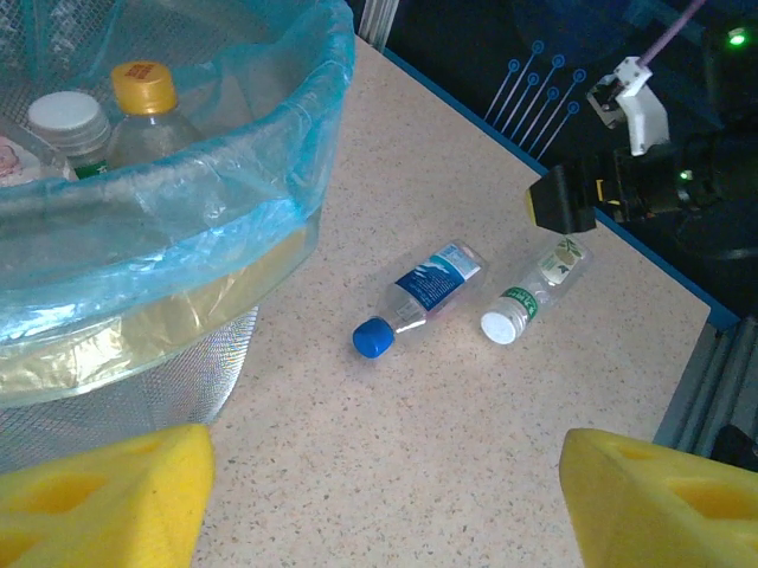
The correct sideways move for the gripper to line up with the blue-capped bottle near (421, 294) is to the right.
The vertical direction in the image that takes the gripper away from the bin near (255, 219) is down.
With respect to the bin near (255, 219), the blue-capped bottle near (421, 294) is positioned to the right in the frame.
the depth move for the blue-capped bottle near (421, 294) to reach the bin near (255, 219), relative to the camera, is closer
